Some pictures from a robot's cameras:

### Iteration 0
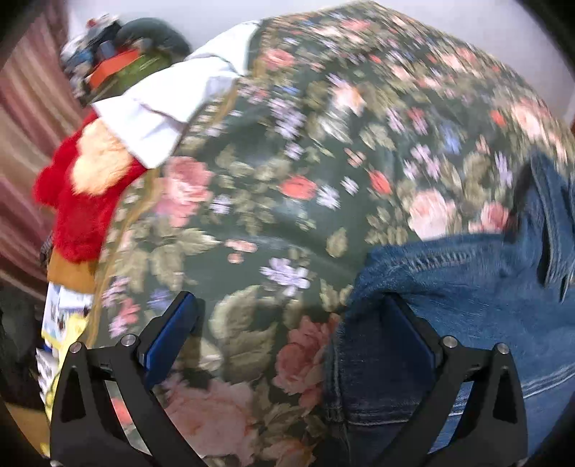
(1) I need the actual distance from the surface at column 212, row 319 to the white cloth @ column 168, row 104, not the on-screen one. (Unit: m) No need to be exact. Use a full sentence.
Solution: The Euclidean distance from the surface at column 212, row 319 to the white cloth @ column 168, row 104 measures 0.30 metres.
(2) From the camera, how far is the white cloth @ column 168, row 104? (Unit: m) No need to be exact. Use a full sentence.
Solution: The distance from the camera to the white cloth @ column 168, row 104 comes out to 0.25 metres.
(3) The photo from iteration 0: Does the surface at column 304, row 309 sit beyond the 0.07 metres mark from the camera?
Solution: yes

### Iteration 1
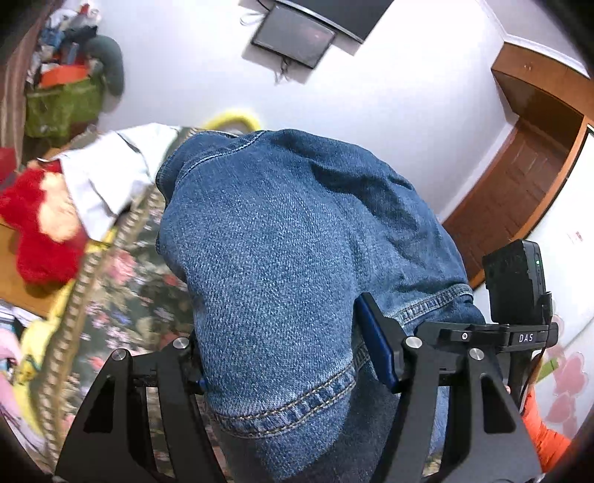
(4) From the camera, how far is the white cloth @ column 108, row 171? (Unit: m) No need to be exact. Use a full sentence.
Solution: The white cloth @ column 108, row 171 lies at roughly 0.37 metres from the camera.
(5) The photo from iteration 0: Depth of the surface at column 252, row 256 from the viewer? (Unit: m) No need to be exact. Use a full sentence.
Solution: The scene depth at the surface at column 252, row 256 is 0.14 metres.
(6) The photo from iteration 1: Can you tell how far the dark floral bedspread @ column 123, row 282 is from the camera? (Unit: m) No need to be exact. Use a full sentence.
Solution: The dark floral bedspread @ column 123, row 282 has a depth from the camera of 0.28 metres.
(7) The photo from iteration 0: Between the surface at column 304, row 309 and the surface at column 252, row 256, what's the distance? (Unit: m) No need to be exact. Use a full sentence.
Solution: The surface at column 304, row 309 and the surface at column 252, row 256 sit about 0.05 metres from each other.
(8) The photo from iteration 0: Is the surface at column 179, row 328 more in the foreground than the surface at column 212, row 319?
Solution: yes
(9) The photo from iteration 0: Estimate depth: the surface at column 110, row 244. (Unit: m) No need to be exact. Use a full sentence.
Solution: The distance from the camera to the surface at column 110, row 244 comes out to 0.13 metres.
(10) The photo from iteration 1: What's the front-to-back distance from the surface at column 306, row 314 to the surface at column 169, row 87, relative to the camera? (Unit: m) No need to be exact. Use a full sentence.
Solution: The surface at column 169, row 87 is farther from the camera than the surface at column 306, row 314 by 0.90 metres.
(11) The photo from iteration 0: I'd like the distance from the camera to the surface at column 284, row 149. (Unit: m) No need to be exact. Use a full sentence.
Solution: Measured from the camera, the surface at column 284, row 149 is 0.16 metres away.
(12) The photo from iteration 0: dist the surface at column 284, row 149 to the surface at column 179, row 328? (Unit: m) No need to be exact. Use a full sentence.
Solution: The vector from the surface at column 284, row 149 to the surface at column 179, row 328 has a length of 0.14 metres.
